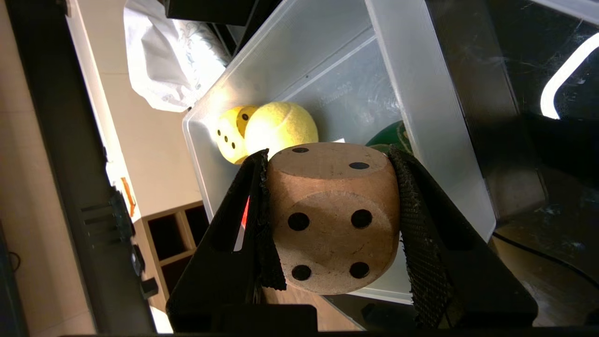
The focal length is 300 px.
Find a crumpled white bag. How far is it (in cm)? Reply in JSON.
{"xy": [164, 56], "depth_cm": 33.4}
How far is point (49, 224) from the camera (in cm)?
109.6
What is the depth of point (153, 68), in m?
0.321
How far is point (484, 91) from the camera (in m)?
0.173
